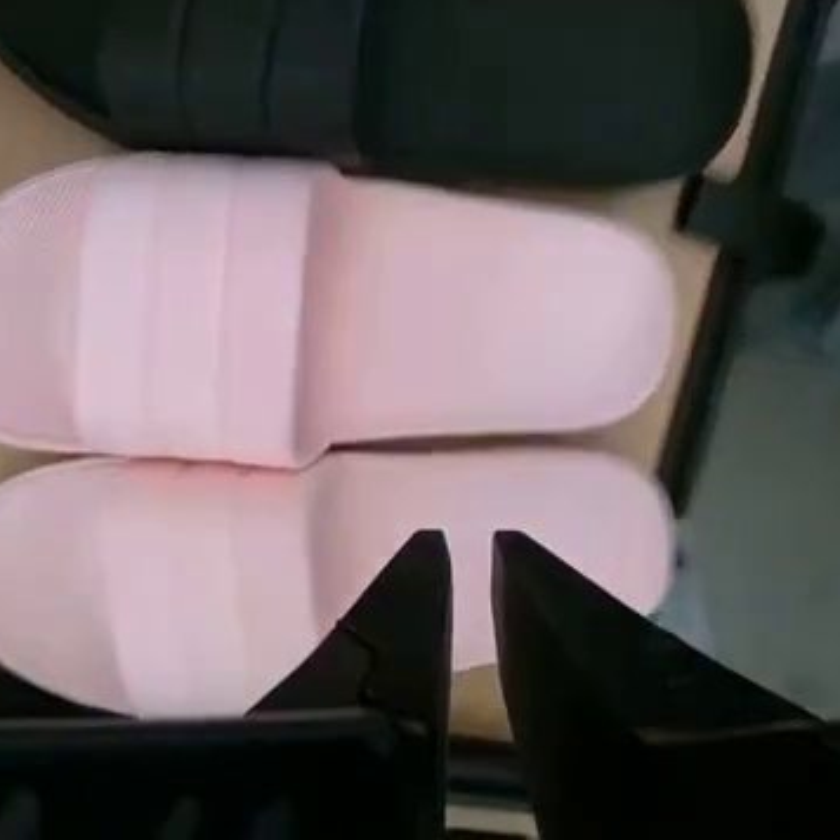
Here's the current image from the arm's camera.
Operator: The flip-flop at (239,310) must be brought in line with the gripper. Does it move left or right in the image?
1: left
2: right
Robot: 2: right
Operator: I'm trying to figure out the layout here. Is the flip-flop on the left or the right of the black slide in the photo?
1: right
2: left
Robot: 2: left
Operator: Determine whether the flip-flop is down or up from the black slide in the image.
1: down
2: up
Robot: 1: down
